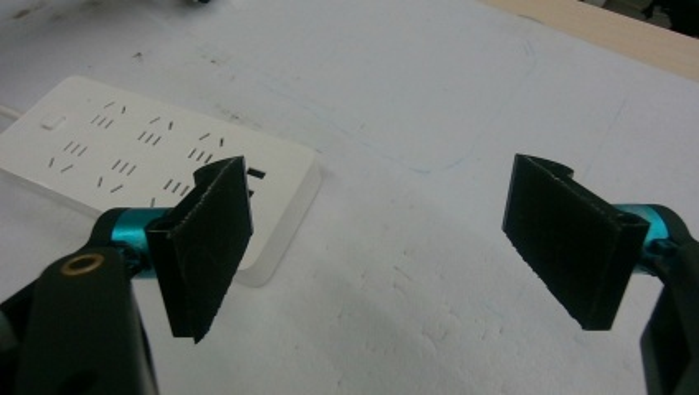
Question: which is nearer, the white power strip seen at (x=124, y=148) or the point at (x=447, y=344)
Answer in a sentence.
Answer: The point at (x=447, y=344) is closest.

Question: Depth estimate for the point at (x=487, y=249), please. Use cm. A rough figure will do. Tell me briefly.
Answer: Around 21 cm.

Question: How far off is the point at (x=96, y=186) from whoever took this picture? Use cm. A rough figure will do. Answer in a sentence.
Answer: It's roughly 22 cm from the lens.

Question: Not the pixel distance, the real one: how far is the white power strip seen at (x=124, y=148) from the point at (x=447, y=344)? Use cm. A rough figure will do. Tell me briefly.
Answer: 23 cm or so.

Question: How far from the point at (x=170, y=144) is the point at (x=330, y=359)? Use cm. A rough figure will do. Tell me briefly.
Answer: Around 17 cm.

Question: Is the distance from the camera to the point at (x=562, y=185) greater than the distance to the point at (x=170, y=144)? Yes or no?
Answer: No

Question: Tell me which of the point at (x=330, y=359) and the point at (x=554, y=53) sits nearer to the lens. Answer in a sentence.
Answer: That's the point at (x=330, y=359).

